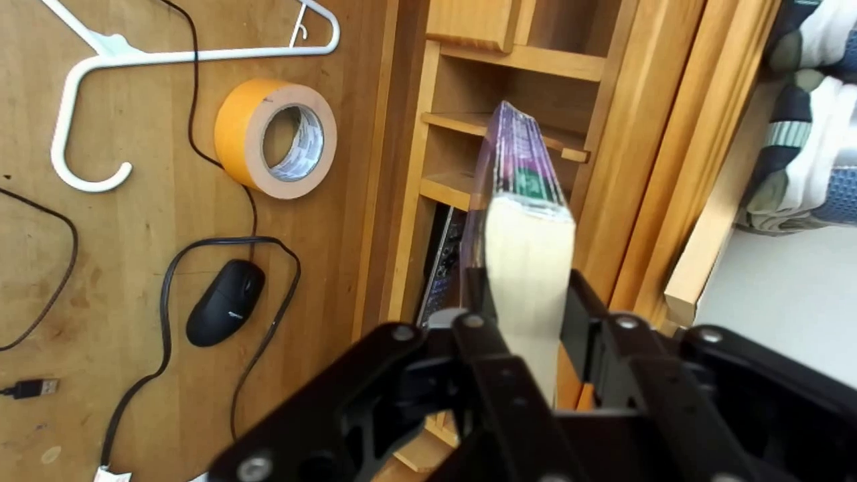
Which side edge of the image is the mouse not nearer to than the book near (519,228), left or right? right
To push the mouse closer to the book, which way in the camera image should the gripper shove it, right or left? right
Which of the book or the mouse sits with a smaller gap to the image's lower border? the mouse
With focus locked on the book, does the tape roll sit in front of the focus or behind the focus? behind the focus
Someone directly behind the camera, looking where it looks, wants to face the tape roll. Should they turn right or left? left
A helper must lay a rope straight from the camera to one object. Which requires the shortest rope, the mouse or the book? the book
